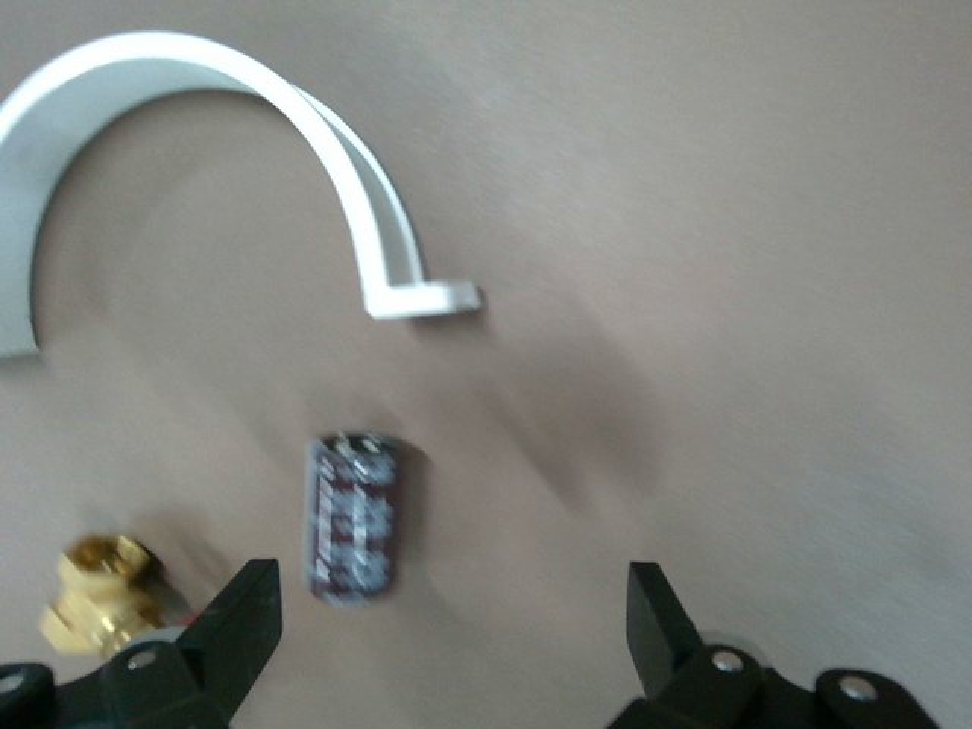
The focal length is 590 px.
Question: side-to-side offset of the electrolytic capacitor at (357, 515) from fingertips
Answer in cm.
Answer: Around 2.9 cm to the left.

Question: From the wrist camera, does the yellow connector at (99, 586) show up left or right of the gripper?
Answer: Left, that's it.

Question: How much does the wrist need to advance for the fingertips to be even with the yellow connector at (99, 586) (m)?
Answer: I'd say 0.038 m.

